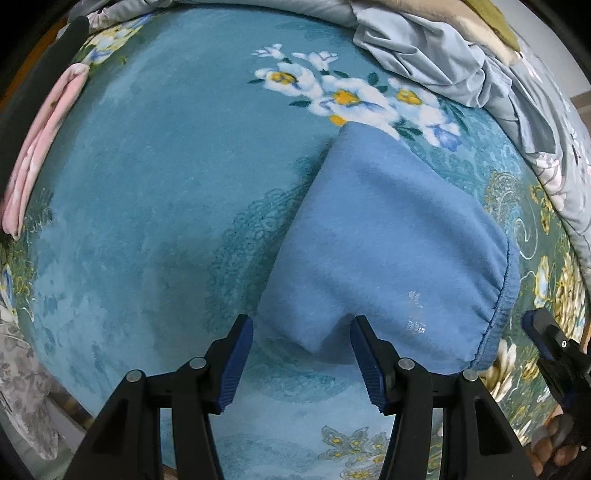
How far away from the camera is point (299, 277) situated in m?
0.13

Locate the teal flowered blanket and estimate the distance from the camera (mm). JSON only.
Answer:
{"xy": [148, 185], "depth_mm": 179}

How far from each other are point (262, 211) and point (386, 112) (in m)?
0.17

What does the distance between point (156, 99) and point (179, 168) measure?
0.11 meters

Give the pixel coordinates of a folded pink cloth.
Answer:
(41, 140)

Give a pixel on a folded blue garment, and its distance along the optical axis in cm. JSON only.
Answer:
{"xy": [388, 240], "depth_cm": 13.6}

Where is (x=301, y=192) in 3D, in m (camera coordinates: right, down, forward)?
(0.003, -0.055, 0.191)

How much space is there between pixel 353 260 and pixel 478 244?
0.10 m

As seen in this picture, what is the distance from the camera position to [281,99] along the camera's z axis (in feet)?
0.61

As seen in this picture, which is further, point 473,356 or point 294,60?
point 294,60

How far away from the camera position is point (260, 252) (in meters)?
0.19

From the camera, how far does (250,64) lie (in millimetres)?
180

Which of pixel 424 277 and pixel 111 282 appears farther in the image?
pixel 111 282

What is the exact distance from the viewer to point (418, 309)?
0.13m

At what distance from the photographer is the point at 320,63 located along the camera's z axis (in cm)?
18.7

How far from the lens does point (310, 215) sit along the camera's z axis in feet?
0.45

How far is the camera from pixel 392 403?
0.204ft

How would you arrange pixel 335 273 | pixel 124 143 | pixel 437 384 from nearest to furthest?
1. pixel 437 384
2. pixel 335 273
3. pixel 124 143

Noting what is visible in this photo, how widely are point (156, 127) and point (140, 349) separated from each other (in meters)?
0.23

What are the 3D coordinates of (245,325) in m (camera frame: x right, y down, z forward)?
(-0.027, 0.035, 0.109)
